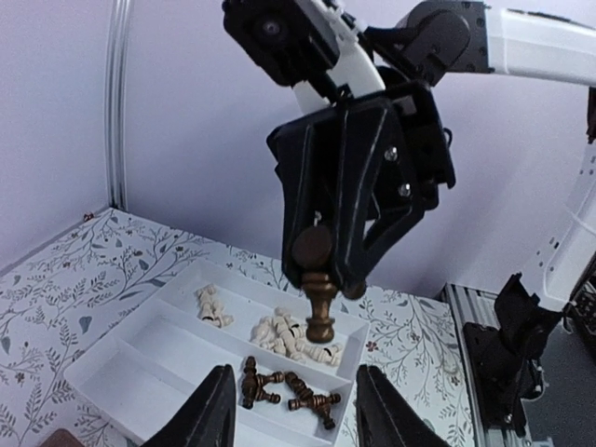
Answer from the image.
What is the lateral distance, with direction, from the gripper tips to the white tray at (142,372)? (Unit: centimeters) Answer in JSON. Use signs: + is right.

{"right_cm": -17.1}

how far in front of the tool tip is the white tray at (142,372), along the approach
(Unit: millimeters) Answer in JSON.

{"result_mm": 133}

